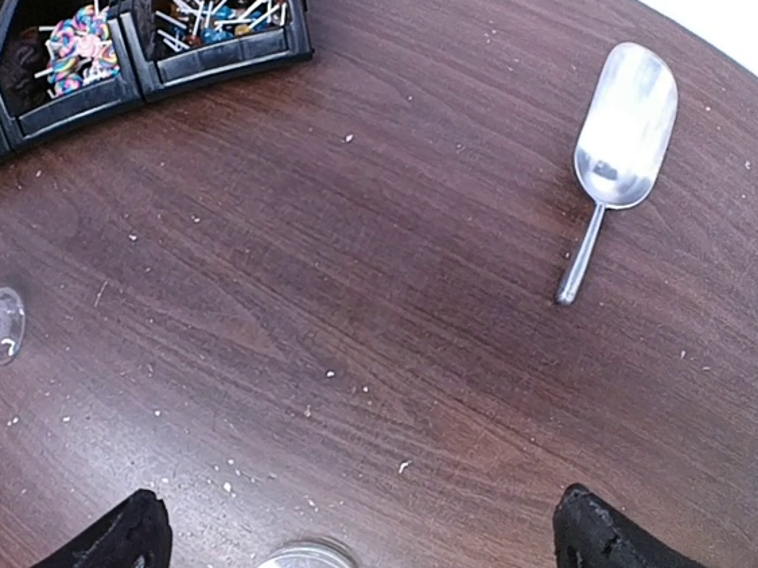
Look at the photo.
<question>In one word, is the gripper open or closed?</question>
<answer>Open</answer>
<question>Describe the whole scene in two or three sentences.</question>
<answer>A dark brown wood-grain table is seen from above, with a shiny metal scoop lying at the upper right and small pale specks scattered over the surface. Black trays at the upper left hold colorful candies on sticks, and parts of clear round objects show at the left and bottom edges. Two dark gripper fingers reach in from the bottom corners.</answer>
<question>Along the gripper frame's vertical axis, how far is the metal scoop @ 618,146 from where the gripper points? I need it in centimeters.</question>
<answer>up 6.5</answer>
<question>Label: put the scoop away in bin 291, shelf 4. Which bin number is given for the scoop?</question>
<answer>Bin 291</answer>
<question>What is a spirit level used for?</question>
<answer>It is used to check whether a surface is perfectly horizontal or vertical.</answer>
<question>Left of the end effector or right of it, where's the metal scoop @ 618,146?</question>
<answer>right</answer>
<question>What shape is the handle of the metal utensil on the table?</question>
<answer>Long, thin and straight</answer>
